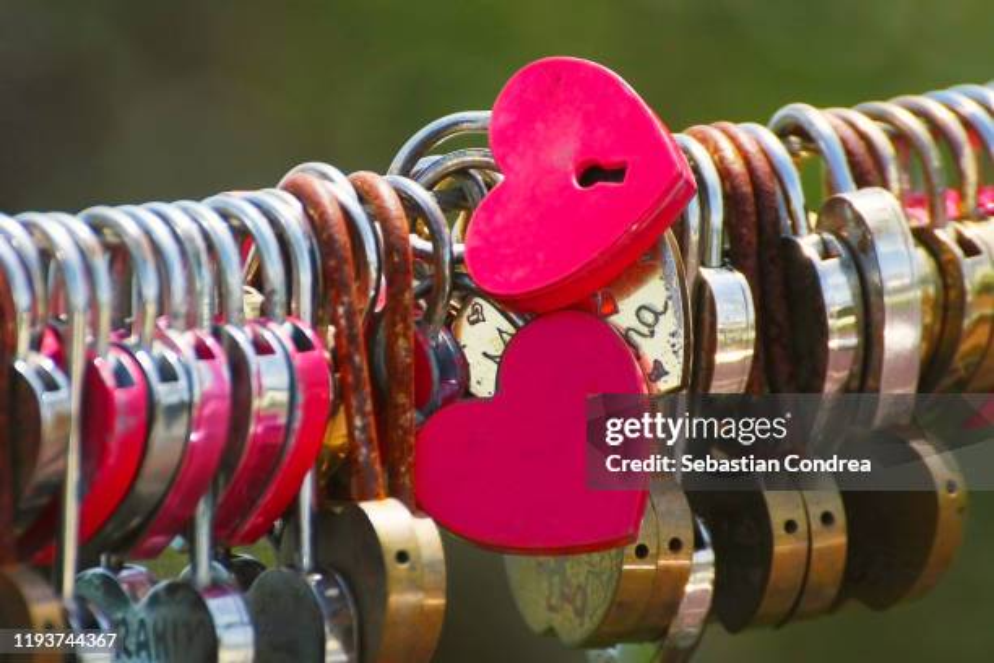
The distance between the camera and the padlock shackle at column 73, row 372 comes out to 75.4 centimetres.
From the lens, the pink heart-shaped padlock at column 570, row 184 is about 80.3 centimetres away.
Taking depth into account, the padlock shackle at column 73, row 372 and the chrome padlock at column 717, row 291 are 14.2 centimetres apart.
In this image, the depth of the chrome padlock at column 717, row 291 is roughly 83.3 centimetres.
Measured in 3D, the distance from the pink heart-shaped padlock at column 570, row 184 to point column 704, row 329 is 4.8 centimetres.
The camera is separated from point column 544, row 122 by 81.0 centimetres.
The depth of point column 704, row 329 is 83.2 centimetres.
